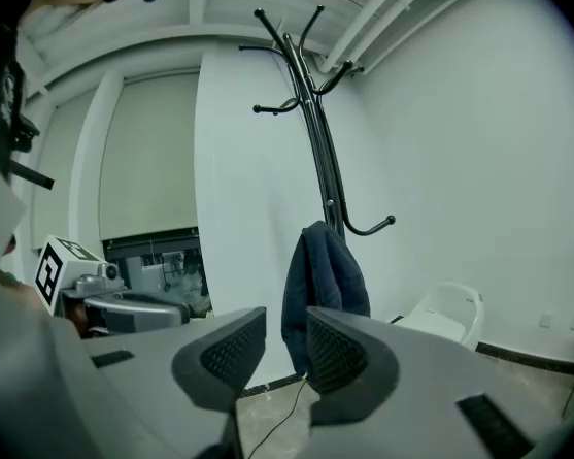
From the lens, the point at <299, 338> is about 0.188 m away.
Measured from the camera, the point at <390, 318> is 1.217 m away.
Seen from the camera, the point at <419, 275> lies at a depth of 1.121 m.
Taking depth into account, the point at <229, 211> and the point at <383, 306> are 1.468 m apart.
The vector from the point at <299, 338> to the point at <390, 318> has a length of 1.577 m.
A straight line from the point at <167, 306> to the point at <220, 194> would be 0.771 m long.
